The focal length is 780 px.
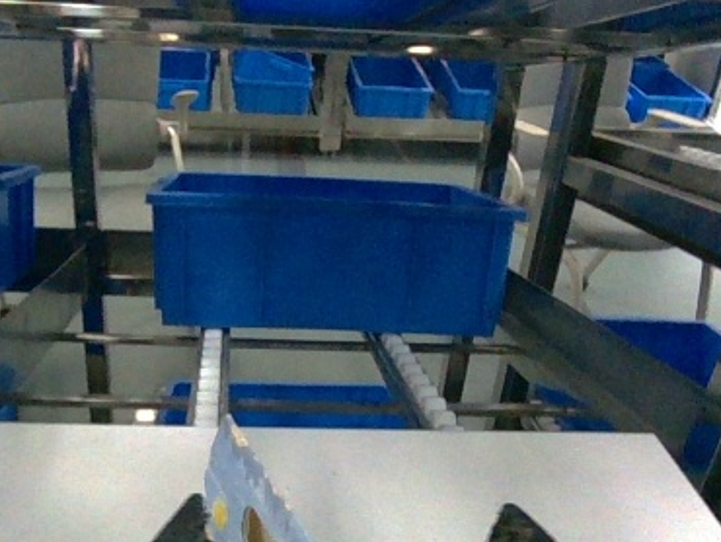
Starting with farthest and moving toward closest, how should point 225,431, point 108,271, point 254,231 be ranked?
point 108,271
point 254,231
point 225,431

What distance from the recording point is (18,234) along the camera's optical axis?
110.0cm

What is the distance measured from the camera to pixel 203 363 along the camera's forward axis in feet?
2.820

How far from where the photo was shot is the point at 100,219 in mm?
1251

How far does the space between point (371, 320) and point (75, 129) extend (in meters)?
0.548

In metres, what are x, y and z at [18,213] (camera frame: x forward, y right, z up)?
(1.093, -0.492, 0.084)

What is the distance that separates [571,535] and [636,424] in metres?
0.349

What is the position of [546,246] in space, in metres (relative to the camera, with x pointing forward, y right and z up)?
(1.258, 0.287, 0.035)

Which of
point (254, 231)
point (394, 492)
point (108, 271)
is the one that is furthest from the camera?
point (108, 271)

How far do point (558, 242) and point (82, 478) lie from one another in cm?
91.4

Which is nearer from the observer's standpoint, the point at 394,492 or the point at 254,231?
the point at 394,492

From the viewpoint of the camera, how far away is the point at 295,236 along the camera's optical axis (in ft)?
3.161

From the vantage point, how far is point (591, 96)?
113.8 centimetres

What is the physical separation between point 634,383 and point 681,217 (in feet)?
0.702

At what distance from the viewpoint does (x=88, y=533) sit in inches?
18.25

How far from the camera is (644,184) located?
1024mm

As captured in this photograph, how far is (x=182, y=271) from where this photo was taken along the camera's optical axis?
962 millimetres

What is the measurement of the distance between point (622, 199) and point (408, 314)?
12.50 inches

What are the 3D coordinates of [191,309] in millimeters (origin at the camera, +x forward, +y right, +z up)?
(976, -213, -48)

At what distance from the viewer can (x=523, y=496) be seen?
54.8 cm

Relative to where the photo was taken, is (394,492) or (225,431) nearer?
(225,431)

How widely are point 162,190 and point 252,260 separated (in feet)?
0.477
